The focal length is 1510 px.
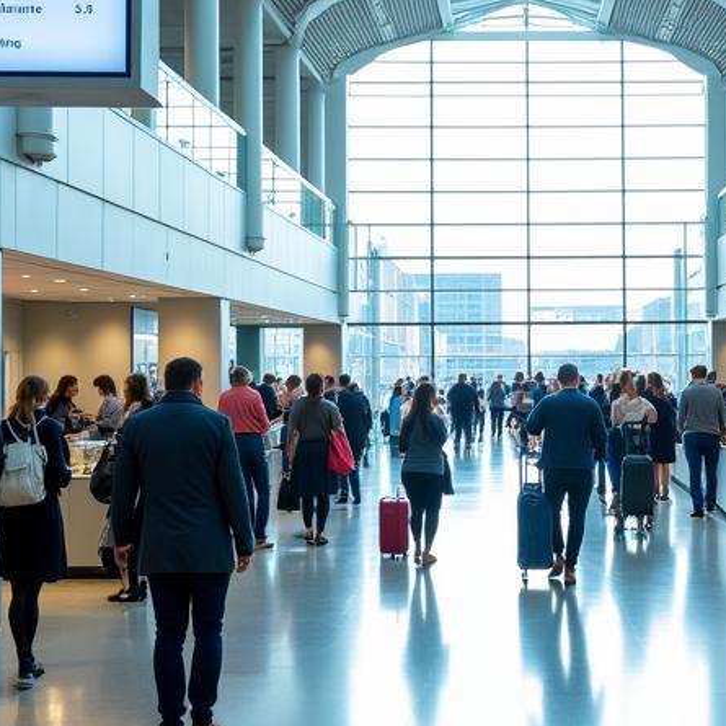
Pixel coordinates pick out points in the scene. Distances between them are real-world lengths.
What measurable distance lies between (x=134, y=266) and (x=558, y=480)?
22.5ft

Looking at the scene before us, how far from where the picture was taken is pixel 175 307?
75.3 feet

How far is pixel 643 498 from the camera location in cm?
1669

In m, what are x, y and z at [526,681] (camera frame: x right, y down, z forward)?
(0.93, 1.80, 8.59)

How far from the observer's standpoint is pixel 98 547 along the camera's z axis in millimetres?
13469

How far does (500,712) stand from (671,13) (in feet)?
91.3

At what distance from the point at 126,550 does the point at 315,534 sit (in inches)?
348

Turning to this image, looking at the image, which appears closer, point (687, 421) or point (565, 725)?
point (565, 725)

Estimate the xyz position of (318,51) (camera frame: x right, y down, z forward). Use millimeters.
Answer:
(-974, -7032, 34285)

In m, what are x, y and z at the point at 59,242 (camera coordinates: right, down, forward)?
(-2.85, -1.16, 14.80)

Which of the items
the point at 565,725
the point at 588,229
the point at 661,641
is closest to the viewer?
the point at 565,725

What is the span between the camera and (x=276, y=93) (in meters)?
31.9

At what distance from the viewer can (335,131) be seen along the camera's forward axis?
37.3 meters

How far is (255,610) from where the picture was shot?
452 inches

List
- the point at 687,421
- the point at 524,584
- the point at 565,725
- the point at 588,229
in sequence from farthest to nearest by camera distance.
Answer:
1. the point at 588,229
2. the point at 687,421
3. the point at 524,584
4. the point at 565,725

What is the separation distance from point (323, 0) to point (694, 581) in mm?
19680

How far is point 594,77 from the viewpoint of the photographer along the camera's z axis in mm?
39317

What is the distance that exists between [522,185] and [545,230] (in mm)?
1358

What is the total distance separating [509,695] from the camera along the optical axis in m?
8.21

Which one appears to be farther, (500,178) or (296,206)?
(500,178)

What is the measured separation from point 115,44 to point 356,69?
28.2 m

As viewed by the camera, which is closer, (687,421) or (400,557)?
(400,557)

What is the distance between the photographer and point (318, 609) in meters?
11.5
